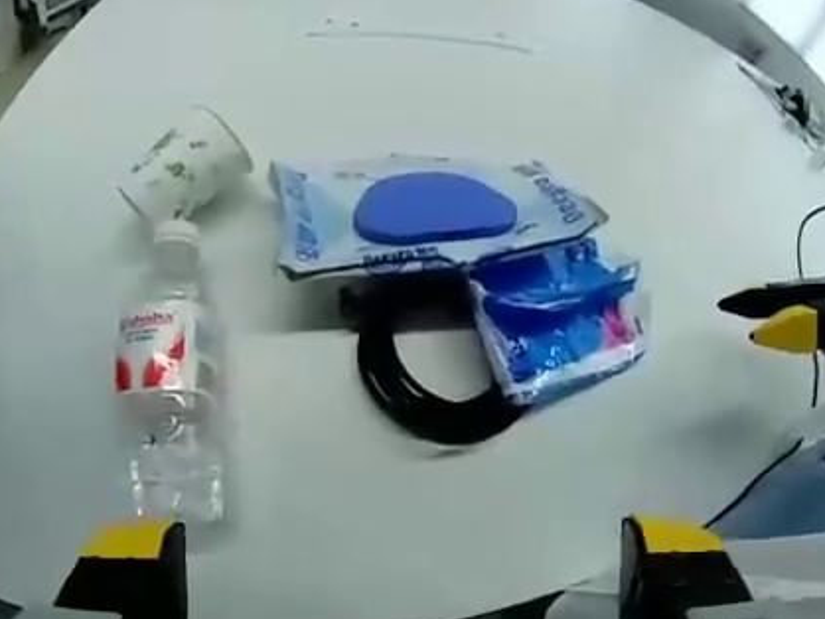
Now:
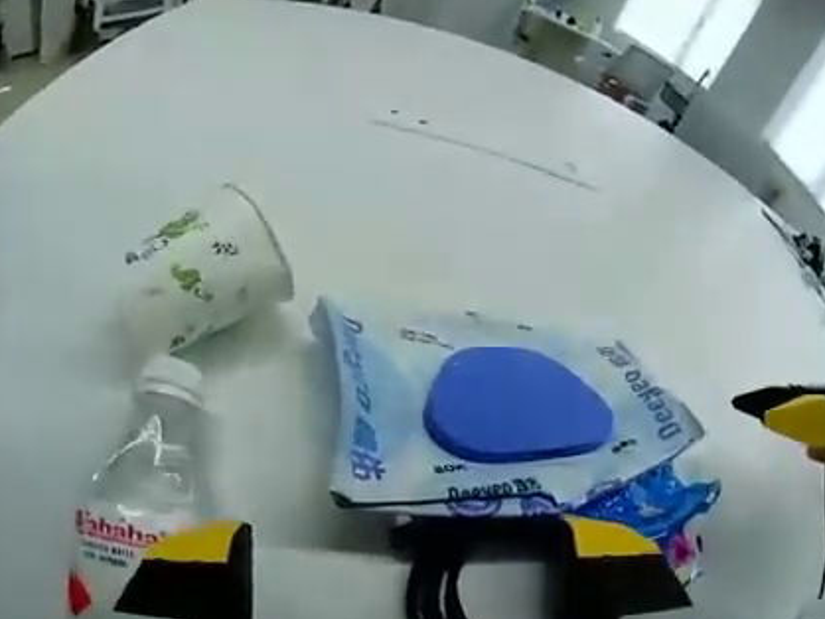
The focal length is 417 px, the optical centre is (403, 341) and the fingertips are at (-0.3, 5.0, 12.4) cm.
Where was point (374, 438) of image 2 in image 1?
[314, 238]
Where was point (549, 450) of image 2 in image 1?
[454, 232]
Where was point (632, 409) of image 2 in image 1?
[538, 204]
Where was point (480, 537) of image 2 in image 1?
[406, 304]
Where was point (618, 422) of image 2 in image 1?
[522, 213]
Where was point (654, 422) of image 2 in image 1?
[558, 212]
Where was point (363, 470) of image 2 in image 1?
[305, 255]
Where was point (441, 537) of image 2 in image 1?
[374, 304]
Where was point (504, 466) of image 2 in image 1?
[415, 245]
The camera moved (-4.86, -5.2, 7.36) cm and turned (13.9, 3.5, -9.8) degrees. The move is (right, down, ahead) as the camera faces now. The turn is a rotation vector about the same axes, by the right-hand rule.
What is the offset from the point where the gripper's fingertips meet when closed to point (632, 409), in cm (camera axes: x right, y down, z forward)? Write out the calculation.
In image 1: (538, 204)
Lens distortion: too large to triangulate
Estimated depth: about 22.1 cm
Right of the camera: about 13.7 cm
Down from the camera: about 4.0 cm
Offset = (right, down, depth) - fingertips = (13.7, 4.0, 22.1) - (-0.3, 5.0, 12.4) = (14.0, -1.0, 9.7) cm
Between the fingers? no
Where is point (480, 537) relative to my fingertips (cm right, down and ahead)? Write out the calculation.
In image 1: (406, 304)
Lens distortion: too large to triangulate
Estimated depth: about 18.9 cm
Right of the camera: about 3.8 cm
Down from the camera: about 9.7 cm
Offset = (right, down, depth) - fingertips = (3.8, 9.7, 18.9) - (-0.3, 5.0, 12.4) = (4.1, 4.7, 6.5) cm
Between the fingers? no
